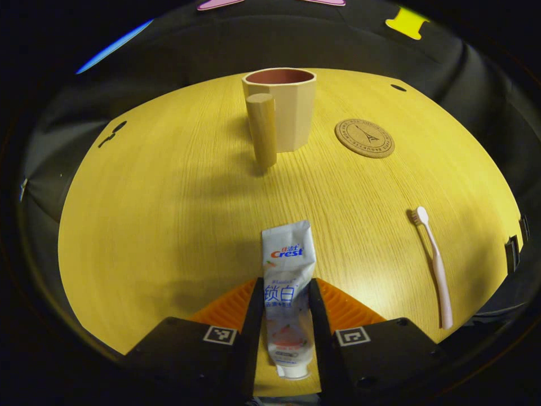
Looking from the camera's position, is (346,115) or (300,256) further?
(346,115)

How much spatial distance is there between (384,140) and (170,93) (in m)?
0.573

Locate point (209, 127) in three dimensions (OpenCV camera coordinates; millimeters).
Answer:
(-100, -137, 254)

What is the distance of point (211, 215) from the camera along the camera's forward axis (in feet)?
0.577

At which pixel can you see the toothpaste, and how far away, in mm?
(287, 282), 116 mm

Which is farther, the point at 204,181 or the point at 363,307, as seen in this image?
the point at 204,181

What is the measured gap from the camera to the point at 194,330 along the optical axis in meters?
0.059

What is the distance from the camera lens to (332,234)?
6.09 inches

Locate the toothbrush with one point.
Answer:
[440,282]

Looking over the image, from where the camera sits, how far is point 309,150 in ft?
0.683

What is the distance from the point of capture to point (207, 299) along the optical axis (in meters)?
0.133

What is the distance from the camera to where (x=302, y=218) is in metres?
0.166

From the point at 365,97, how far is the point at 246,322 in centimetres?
45.6

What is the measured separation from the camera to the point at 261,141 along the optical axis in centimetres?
14.3

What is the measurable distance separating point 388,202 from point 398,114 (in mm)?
259

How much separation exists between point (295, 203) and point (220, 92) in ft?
1.171

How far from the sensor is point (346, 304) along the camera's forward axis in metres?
0.090

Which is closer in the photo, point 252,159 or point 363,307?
point 363,307

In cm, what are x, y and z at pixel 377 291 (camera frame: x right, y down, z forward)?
(9.5, 9.1, 12.3)

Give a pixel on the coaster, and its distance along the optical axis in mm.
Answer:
(364,138), 213 mm

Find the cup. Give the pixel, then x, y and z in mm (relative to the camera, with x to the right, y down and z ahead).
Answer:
(284,110), at (11, -101, 151)
